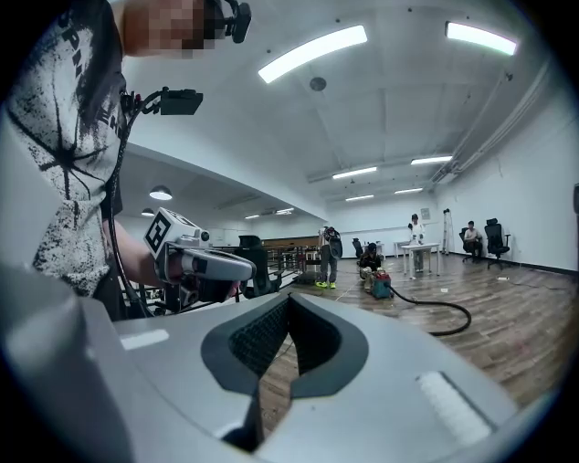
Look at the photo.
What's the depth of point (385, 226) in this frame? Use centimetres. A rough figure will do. around 567 cm
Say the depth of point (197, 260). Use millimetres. around 161 mm
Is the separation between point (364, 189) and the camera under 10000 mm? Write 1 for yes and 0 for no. 1
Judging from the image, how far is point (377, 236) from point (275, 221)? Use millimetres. around 4880 mm
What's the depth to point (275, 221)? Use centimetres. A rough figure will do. around 657 cm
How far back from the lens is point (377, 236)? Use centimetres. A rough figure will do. around 582 cm
